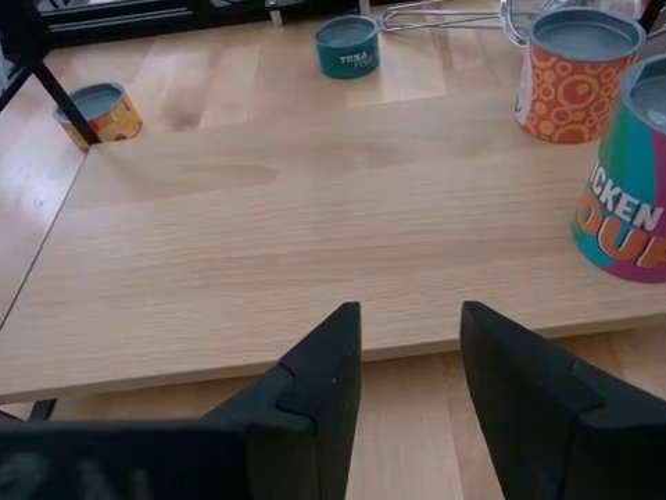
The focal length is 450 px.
> Work out how far the point at (24,260) is from the camera's viewpoint. Report lengths in meters. Roughly is fine. Number only.
0.36
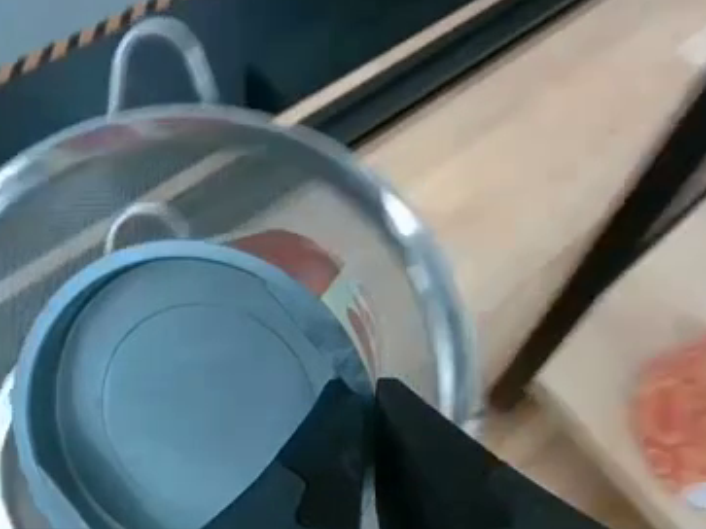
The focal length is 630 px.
> Work out how far the point at (617,452) is from the camera's viewpoint. Report lengths in meters. Roughly is fine. Number only.
0.22
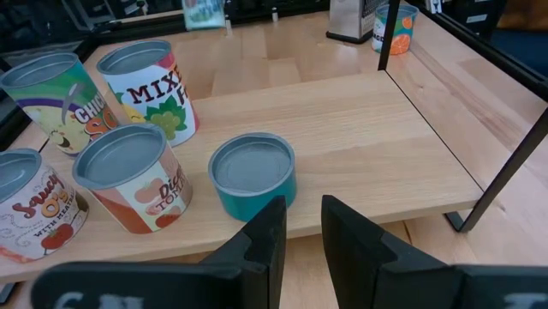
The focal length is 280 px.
> Work out how far the point at (352,52) is from the camera's viewpoint. Report lengths in meters. Roughly is fine. Number only.
0.48
